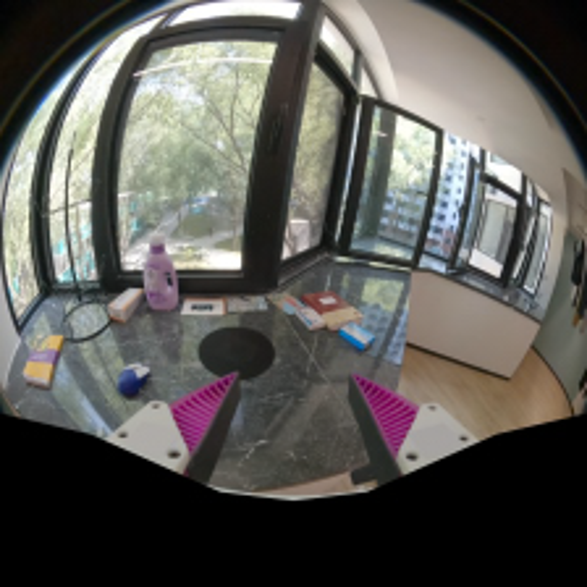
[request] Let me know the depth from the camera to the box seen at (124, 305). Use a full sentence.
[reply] From where the picture was taken, the box seen at (124, 305) is about 618 mm away.
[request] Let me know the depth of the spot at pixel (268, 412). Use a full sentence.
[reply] From where the picture was taken, the spot at pixel (268, 412) is about 458 mm away.
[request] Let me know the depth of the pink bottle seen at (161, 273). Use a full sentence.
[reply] From where the picture was taken, the pink bottle seen at (161, 273) is about 664 mm away.
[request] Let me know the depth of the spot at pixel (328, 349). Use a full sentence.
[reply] From where the picture was taken, the spot at pixel (328, 349) is about 685 mm away.
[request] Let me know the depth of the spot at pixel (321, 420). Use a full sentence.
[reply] From where the picture was taken, the spot at pixel (321, 420) is about 455 mm away.
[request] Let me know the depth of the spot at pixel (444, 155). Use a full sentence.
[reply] From where the picture was taken, the spot at pixel (444, 155) is about 1394 mm away.
